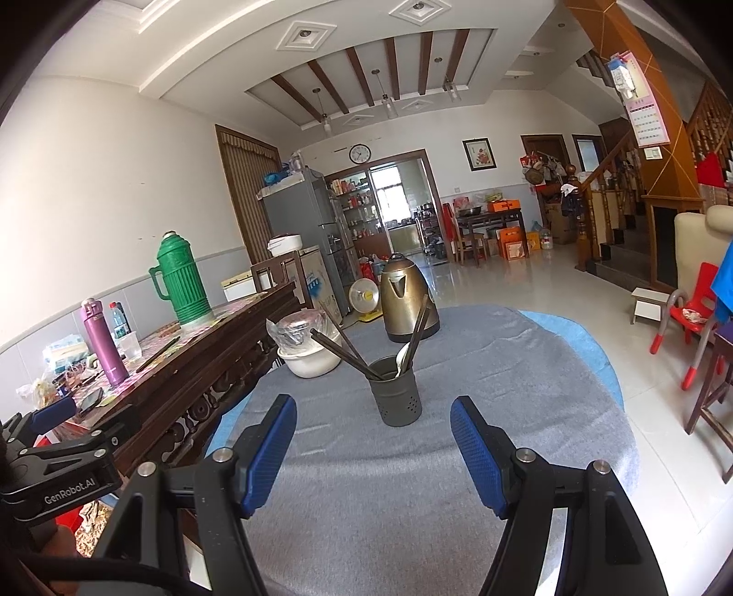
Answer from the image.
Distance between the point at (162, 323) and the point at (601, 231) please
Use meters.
Roughly 3.96 m
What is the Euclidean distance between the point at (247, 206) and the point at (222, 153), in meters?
Roughly 0.67 m
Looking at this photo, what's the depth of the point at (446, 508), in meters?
Roughly 0.28 m
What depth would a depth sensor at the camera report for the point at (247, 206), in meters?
Roughly 2.57 m
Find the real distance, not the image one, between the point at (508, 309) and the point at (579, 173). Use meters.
Roughly 2.80 m
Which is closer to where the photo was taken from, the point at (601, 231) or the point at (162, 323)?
The point at (162, 323)
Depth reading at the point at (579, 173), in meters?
Roughly 2.10 m
